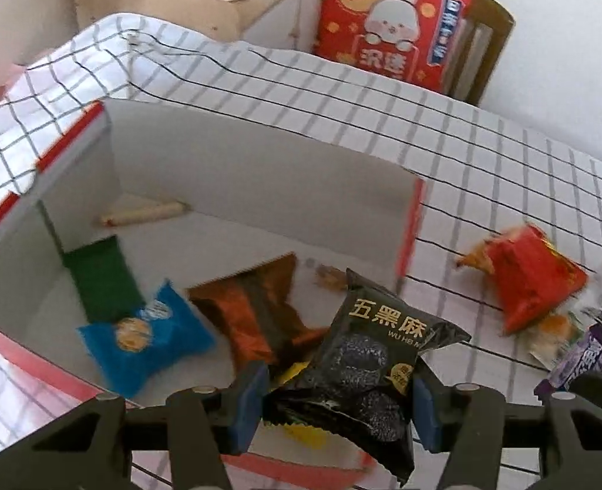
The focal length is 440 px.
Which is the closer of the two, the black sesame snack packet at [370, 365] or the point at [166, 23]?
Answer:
The black sesame snack packet at [370, 365].
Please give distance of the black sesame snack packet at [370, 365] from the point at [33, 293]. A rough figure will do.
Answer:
Around 30 centimeters.
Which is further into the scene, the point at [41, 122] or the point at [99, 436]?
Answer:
The point at [41, 122].
